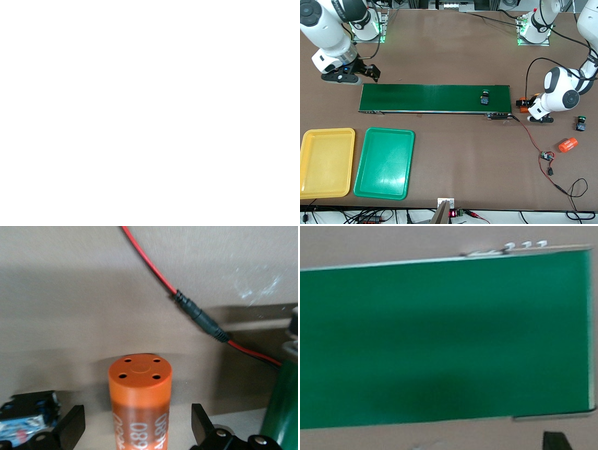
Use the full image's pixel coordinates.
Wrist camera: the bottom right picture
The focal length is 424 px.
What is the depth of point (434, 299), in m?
0.377
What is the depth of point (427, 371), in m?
0.384
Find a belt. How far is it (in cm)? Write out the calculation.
Location: (337, 354)
Opposite edges: (339, 267), (349, 424)
Size in the image = √((349 − 339)² + (424 − 267)²) = 157 px
Actual size ≈ 14.5 cm
Depth = focal length × actual size / size in the image = 424 × 14.5 / 157 = 39.2 cm
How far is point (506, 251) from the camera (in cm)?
40.0
